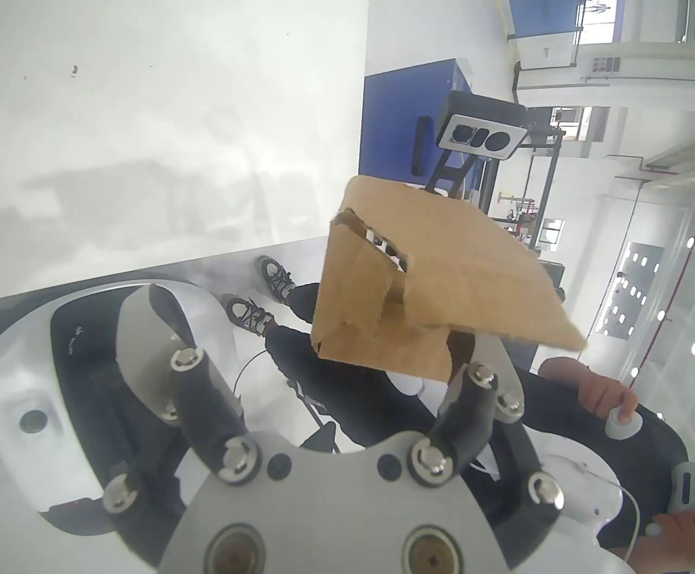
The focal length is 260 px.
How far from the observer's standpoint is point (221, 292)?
1167 mm

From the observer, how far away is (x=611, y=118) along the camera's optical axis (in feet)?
15.217

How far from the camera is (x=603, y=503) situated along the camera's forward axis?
0.866 feet

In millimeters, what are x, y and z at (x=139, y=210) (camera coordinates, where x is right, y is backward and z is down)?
(-239, -303, -92)

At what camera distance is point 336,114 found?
1.744 ft

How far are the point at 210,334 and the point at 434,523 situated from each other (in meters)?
0.863

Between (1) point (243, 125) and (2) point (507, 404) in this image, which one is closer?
(2) point (507, 404)

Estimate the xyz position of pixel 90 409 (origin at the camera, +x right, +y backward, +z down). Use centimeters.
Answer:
(-59.0, -58.1, 29.3)

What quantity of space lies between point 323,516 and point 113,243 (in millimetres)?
366

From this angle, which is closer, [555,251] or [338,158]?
[338,158]

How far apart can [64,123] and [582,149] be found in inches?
305.69

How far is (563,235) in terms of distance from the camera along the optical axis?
552.0 centimetres

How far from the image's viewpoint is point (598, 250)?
517.4 centimetres

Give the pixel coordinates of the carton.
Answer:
[445, 272]

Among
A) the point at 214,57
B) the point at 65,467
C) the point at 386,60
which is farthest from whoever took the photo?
the point at 386,60

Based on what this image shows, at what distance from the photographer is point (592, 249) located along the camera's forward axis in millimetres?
5231

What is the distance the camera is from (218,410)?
6.7 centimetres
